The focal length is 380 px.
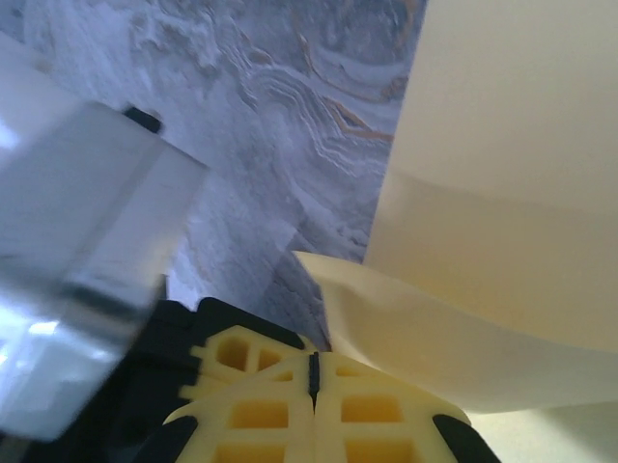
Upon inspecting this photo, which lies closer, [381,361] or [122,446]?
[122,446]

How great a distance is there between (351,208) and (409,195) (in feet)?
0.072

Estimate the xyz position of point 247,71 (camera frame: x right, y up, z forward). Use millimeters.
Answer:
(-26, 65, 153)

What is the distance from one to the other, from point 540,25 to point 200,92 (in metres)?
0.143

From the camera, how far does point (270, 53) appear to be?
0.142 metres

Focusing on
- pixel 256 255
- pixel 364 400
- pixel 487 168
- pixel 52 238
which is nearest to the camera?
pixel 52 238

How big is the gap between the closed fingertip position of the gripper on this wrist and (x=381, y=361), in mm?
36

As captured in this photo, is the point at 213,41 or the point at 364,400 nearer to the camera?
the point at 364,400

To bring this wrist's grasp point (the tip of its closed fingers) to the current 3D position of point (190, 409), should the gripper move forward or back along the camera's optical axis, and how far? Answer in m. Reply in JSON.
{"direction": "back", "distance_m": 0.028}

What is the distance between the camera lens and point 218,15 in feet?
0.534

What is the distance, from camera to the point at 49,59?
359 millimetres

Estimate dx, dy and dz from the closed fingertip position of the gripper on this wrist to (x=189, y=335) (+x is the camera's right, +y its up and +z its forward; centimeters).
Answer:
(-3.6, 0.6, 1.5)

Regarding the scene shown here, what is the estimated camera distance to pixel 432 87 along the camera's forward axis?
0.328 ft

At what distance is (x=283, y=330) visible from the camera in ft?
0.424

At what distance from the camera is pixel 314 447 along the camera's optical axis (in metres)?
0.055

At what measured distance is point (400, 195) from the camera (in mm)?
110

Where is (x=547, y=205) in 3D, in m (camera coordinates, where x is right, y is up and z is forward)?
(0.053, 0.006, 0.084)

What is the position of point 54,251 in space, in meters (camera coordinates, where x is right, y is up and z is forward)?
(-0.031, -0.002, 0.045)

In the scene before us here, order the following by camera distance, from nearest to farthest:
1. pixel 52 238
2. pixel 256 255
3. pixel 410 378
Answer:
pixel 52 238 < pixel 410 378 < pixel 256 255

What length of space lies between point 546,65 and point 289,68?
84 mm

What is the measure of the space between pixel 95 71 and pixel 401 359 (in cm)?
29.4

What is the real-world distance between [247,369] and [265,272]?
54 millimetres

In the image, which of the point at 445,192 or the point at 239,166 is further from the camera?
the point at 239,166

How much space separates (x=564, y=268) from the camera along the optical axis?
8.3 centimetres

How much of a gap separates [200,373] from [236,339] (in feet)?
0.054

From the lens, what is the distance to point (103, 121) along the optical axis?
0.202ft

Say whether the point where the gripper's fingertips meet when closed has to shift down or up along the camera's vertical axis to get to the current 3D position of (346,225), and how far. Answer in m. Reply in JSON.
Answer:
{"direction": "up", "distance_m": 0.038}
